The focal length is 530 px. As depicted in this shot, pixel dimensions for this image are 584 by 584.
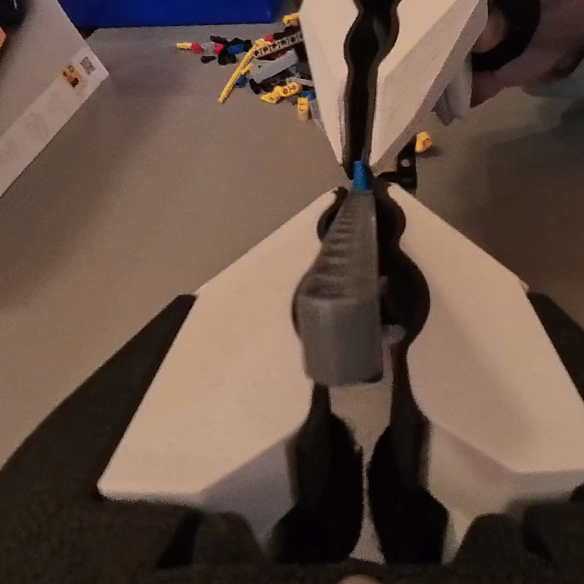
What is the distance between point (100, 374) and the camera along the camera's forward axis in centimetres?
8.6

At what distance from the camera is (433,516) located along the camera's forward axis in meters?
0.20

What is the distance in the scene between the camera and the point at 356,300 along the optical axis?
0.06 m

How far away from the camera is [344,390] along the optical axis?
244mm

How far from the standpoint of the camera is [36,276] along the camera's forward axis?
1.071ft

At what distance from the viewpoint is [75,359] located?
285mm

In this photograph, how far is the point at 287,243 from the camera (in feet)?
0.36

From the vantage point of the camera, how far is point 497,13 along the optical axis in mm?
174

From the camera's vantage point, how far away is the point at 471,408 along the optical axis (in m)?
0.07
